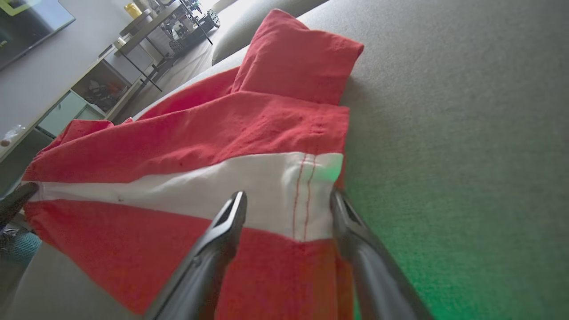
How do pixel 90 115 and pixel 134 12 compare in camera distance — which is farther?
pixel 134 12

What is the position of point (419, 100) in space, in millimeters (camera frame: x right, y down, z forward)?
(79, -34, 127)

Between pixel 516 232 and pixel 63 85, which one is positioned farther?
pixel 63 85

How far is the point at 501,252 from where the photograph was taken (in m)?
0.076

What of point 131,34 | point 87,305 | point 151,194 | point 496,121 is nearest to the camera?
point 496,121

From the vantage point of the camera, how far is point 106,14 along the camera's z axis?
2.408 metres

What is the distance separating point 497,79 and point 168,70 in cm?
289.0

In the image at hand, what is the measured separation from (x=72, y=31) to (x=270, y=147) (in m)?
3.158

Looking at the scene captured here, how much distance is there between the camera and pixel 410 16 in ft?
0.586

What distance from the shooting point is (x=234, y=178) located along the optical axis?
0.131 meters

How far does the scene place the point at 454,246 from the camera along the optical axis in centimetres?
8.5

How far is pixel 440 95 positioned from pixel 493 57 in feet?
0.119

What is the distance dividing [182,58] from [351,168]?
9.313 feet

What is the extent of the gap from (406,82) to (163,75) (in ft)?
9.314

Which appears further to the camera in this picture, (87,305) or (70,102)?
(70,102)

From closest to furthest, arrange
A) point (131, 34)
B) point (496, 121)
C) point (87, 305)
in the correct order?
1. point (496, 121)
2. point (87, 305)
3. point (131, 34)

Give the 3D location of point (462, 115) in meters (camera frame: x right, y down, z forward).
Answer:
(0.090, -0.022, 0.110)

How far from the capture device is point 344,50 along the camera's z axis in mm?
153

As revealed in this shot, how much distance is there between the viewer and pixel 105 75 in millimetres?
2086

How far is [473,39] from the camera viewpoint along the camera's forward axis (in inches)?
5.22

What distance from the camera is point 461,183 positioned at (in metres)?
0.094

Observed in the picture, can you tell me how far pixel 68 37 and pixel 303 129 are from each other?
311.3 cm

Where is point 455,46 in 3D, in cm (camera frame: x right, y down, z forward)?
(10.9, -7.2, 13.6)
